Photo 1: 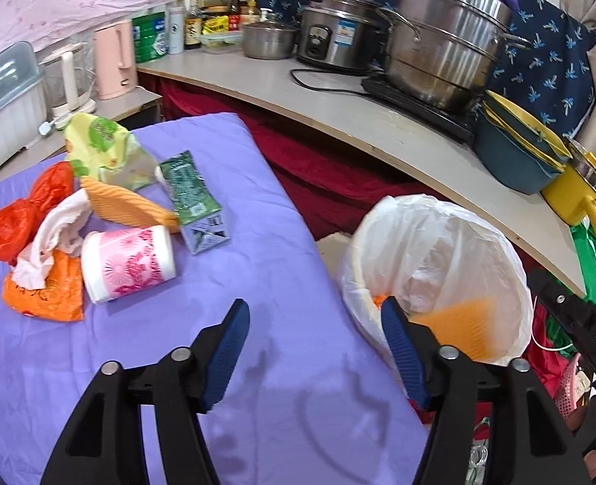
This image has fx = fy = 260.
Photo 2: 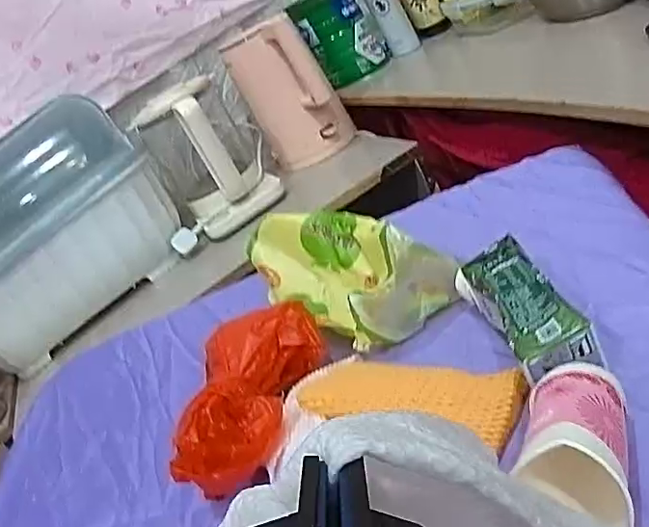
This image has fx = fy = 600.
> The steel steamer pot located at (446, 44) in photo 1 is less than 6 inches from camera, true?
Nope
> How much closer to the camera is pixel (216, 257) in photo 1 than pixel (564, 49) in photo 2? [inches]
17.6 inches
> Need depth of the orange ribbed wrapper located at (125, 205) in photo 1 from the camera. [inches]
8.8 inches
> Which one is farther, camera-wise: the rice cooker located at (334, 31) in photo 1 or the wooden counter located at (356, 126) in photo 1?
The rice cooker
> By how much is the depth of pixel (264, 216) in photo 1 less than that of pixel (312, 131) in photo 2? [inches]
25.4 inches
